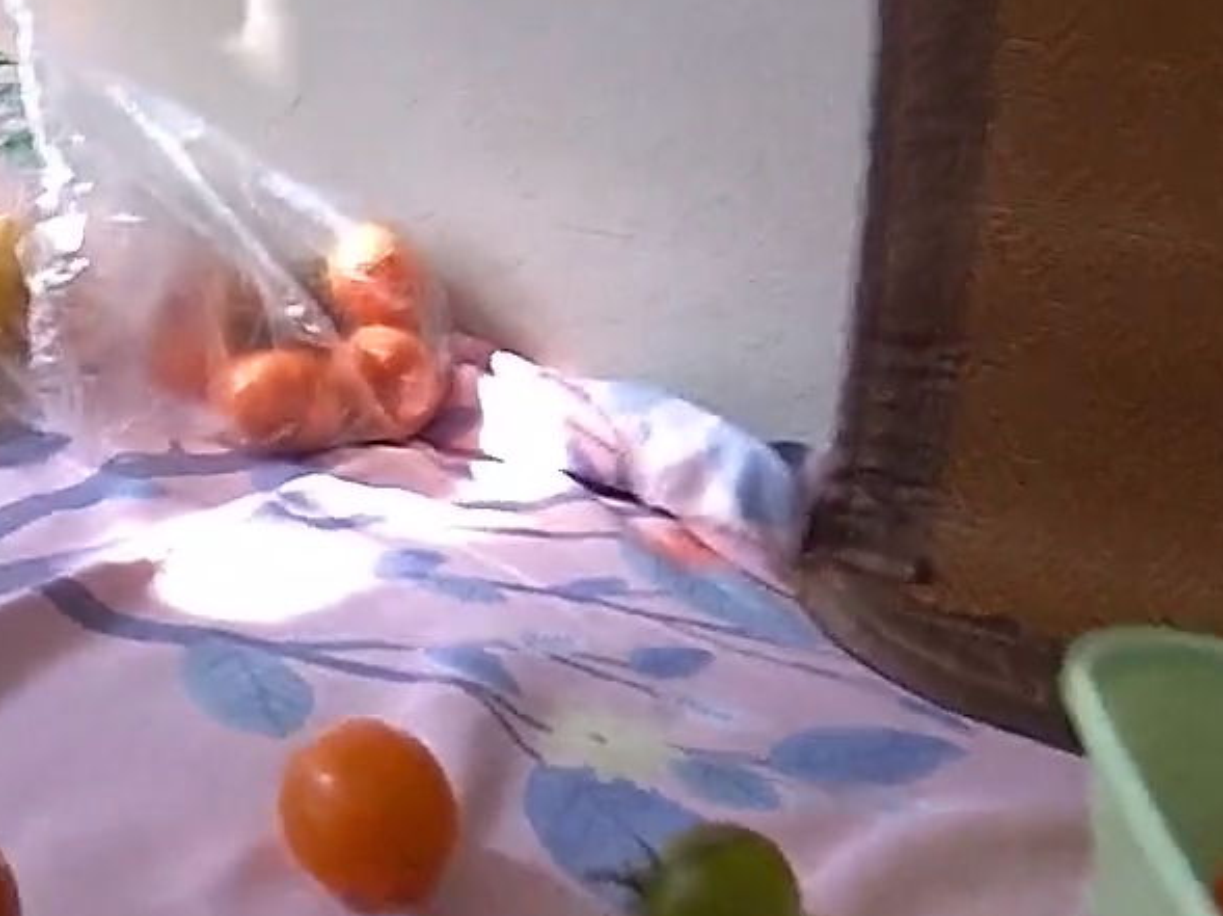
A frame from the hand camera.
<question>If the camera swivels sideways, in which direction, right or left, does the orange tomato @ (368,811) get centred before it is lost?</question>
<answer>left</answer>
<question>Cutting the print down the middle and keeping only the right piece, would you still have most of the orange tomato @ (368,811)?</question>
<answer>no</answer>
